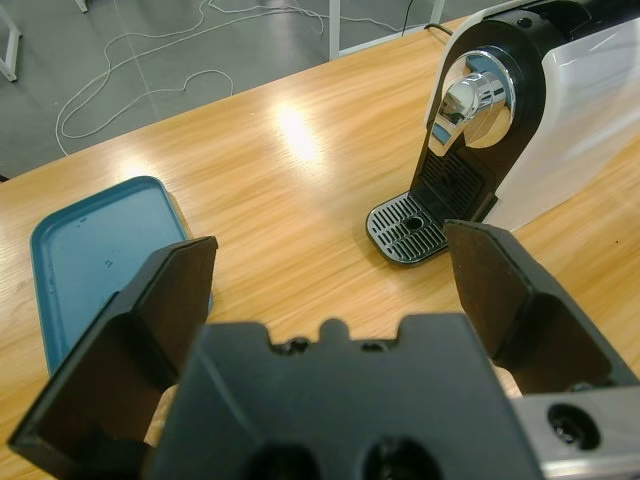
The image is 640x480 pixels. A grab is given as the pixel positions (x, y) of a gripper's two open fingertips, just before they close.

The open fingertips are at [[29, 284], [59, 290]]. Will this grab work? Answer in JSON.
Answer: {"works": false, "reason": "slips"}

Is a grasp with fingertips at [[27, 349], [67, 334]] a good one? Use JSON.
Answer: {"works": false, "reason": "off_balance"}

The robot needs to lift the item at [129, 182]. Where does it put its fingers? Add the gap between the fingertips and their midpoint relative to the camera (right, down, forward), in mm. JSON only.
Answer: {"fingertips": [[23, 270], [58, 255]], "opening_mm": 43, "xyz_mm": [-343, 4, 350]}

